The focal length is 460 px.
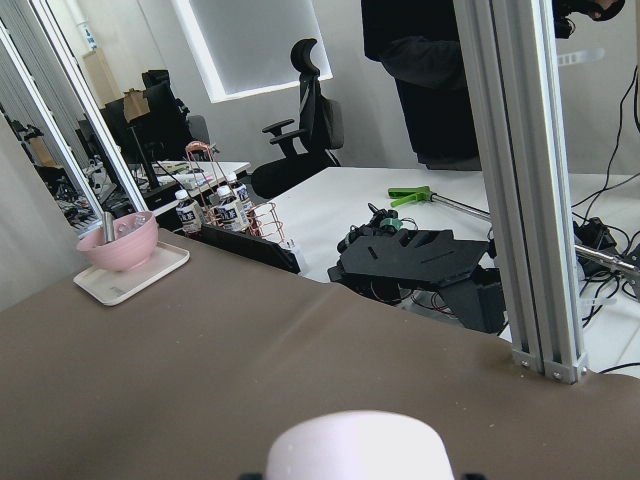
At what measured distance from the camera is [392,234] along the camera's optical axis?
3.066 feet

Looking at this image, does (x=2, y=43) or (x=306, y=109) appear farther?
(x=306, y=109)

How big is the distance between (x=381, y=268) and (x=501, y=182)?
1.149 ft

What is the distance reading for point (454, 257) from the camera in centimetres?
71.1

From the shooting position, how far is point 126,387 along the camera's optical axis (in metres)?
0.712

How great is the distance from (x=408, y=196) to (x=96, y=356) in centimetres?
81.8

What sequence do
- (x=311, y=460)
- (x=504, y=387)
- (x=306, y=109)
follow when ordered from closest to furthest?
1. (x=311, y=460)
2. (x=504, y=387)
3. (x=306, y=109)

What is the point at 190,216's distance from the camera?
1.244m

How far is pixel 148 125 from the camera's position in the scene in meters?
2.121

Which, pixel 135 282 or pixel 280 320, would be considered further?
pixel 135 282

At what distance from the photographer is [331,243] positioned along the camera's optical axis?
1163 mm

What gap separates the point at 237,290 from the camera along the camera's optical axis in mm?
881

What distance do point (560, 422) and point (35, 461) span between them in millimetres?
653

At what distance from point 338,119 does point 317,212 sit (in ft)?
5.653

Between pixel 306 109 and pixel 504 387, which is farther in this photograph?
pixel 306 109

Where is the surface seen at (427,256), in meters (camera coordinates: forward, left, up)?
(0.738, -0.169, -0.029)

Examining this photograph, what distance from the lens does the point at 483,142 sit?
407 mm

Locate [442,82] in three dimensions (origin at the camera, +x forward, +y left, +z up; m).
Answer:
(1.155, -0.303, 0.390)

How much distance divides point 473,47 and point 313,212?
1033 millimetres

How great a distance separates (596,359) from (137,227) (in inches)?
41.76

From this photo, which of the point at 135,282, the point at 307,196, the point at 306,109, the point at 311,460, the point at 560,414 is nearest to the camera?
the point at 311,460

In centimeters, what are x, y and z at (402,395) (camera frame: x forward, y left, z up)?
(52.6, -9.2, -17.8)

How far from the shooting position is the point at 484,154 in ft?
1.354
